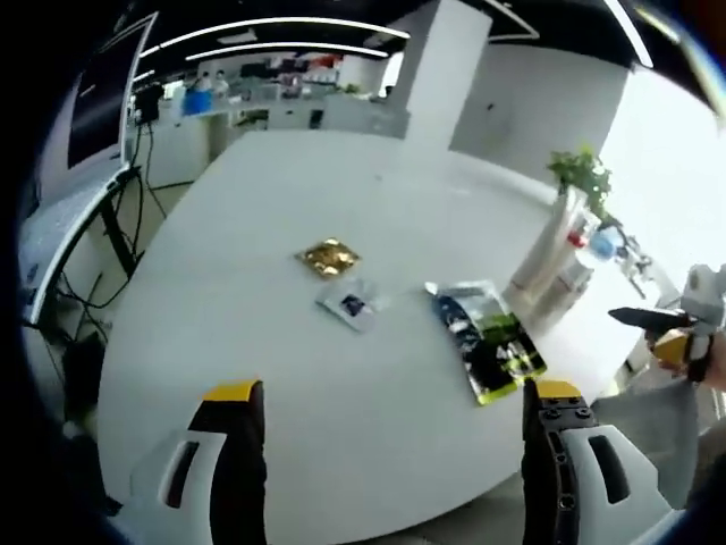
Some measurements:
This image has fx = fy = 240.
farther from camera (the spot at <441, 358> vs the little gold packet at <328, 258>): The little gold packet at <328, 258>
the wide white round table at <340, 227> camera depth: 35.0 centimeters
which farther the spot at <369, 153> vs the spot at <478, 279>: The spot at <369, 153>
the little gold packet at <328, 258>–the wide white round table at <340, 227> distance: 7.5 centimeters
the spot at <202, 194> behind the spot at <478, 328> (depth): 9.1 centimeters
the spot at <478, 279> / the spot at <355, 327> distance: 19.7 centimeters
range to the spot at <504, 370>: 22.3 centimeters
